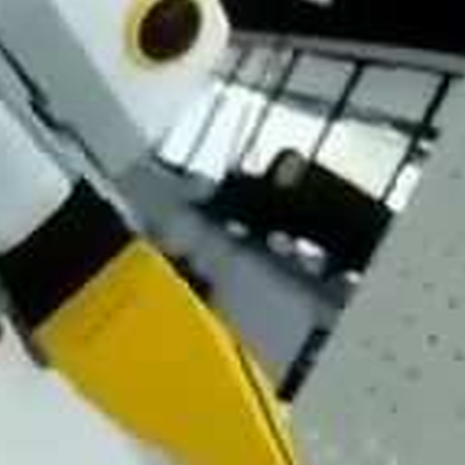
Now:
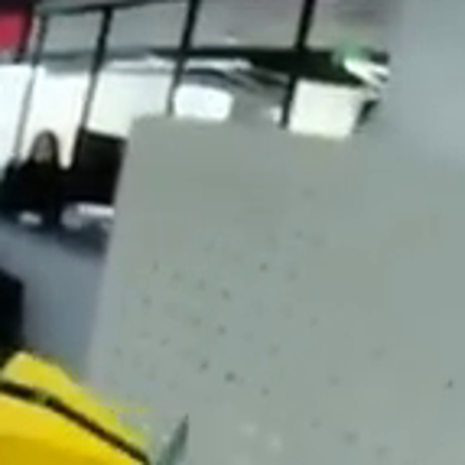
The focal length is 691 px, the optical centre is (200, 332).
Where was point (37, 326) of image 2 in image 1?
hidden
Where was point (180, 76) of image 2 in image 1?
[410, 154]
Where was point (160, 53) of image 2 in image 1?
[398, 125]
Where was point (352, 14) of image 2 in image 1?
out of view
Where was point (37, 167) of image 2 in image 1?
[258, 183]
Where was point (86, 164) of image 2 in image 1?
[306, 194]
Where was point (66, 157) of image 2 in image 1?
[290, 181]
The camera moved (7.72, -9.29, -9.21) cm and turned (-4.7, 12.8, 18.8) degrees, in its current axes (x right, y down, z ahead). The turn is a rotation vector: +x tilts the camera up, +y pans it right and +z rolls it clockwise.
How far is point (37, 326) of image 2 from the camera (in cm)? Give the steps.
Match in image 1: hidden, so can't triangulate
Depth ≈ 266.3 cm
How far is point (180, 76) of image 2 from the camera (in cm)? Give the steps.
Match in image 1: (410, 154)
Lens distortion: too large to triangulate
Depth ≈ 454.4 cm
